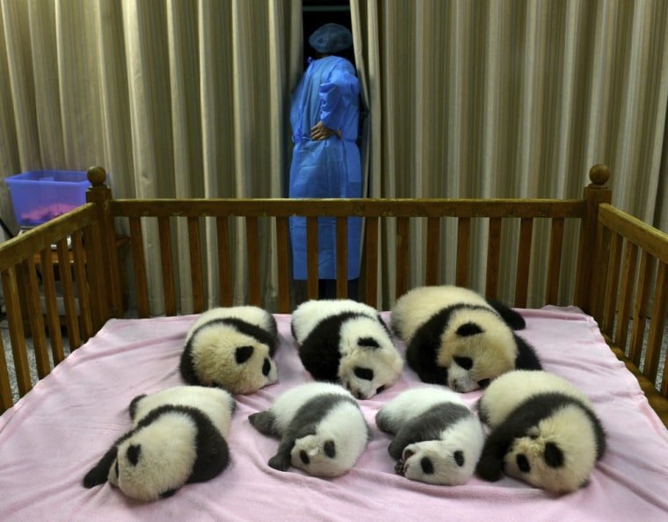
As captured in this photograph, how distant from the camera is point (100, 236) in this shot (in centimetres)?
227

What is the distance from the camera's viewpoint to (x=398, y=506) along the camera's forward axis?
1.24 metres

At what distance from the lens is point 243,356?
1688 mm

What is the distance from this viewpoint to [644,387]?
174 centimetres

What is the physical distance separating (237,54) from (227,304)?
117 cm

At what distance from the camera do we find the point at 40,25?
3021mm

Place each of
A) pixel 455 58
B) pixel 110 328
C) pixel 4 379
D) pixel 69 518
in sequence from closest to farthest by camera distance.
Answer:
pixel 69 518 → pixel 4 379 → pixel 110 328 → pixel 455 58

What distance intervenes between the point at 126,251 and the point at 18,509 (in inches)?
81.3

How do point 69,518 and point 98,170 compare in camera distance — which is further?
point 98,170

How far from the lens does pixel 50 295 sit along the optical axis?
1.94 metres

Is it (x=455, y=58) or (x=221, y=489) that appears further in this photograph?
(x=455, y=58)

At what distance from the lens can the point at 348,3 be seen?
3031mm

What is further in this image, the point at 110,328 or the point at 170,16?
the point at 170,16

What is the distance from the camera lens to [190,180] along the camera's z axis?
3.05m

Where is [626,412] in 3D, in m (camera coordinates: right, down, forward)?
(0.72, 0.37, 1.56)

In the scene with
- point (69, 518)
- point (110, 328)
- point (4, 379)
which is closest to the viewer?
point (69, 518)

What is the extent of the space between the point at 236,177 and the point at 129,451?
6.20ft

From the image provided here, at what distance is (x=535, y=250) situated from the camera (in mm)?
3059

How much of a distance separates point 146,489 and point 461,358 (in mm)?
858

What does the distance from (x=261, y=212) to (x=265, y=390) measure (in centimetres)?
78

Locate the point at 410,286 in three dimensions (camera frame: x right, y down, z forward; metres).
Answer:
(0.36, 0.12, 3.05)

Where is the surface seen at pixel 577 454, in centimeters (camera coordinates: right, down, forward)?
(48, 39, 127)

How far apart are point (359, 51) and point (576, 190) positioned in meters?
1.20
